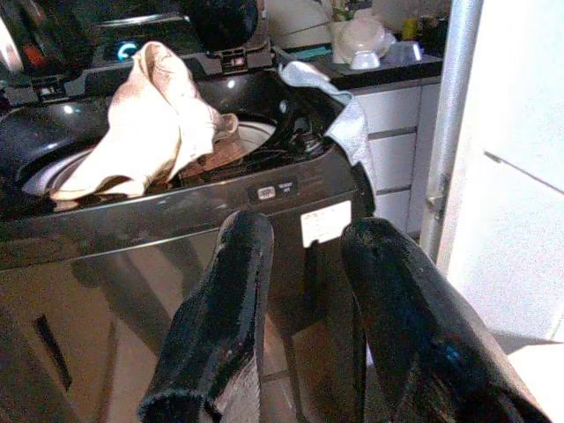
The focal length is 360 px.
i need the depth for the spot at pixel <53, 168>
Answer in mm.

Maybe 543 millimetres.

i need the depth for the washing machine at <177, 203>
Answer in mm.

Maybe 370 millimetres.

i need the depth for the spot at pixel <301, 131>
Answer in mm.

Maybe 451 millimetres.

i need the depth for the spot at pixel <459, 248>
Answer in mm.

Maybe 372 millimetres.

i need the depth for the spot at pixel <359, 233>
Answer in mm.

Maybe 93 millimetres.

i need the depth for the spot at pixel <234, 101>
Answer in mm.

Maybe 697 millimetres.

